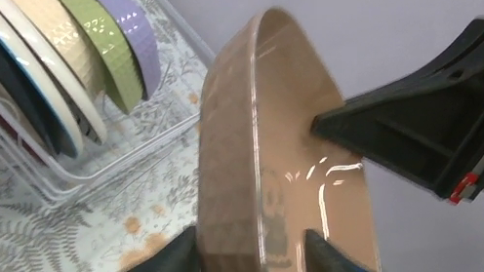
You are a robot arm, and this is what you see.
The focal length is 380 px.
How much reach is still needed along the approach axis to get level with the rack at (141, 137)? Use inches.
12.7
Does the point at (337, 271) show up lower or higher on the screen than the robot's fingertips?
lower
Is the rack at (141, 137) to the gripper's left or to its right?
left
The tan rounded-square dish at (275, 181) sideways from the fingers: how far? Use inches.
right by 0.4
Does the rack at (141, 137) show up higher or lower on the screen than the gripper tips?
higher
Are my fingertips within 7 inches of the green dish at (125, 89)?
no
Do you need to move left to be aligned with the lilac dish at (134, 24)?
yes
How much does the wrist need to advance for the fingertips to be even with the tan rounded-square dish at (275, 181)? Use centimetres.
4.6
